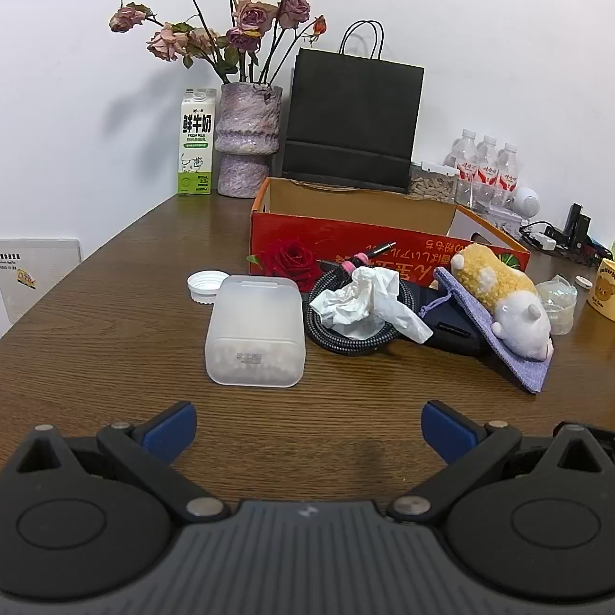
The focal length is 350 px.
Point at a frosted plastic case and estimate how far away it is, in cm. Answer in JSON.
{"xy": [256, 331], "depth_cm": 22.5}
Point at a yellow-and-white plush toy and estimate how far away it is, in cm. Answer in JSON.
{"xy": [503, 289], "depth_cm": 31.2}
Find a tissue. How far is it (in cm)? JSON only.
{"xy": [355, 310], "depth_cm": 27.2}
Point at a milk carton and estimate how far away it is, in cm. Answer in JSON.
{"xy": [198, 107], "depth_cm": 60.8}
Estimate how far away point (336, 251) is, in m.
0.361
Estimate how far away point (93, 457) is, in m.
0.080
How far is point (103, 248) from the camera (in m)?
0.413
